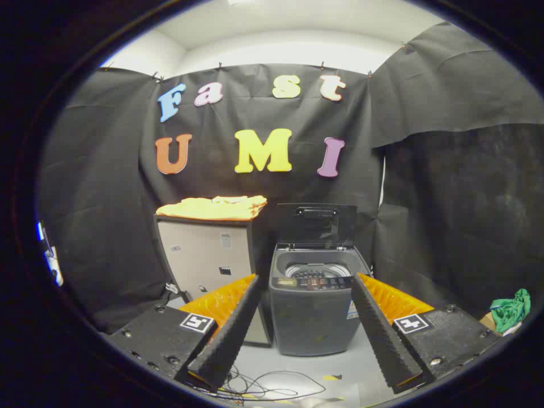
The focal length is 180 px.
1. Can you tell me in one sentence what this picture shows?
A fisheye view past two gripper fingers shows an open top-loading washing machine beside a pale cabinet, in front of black curtains decorated with colourful letters spelling "Fast UMI".
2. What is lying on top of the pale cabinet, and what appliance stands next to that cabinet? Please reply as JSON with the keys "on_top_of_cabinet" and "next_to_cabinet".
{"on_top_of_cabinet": "orange-yellow cloth", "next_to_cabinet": "washing machine"}
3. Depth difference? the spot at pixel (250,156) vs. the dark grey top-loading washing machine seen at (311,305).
599 millimetres
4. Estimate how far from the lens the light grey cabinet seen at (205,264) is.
552 millimetres
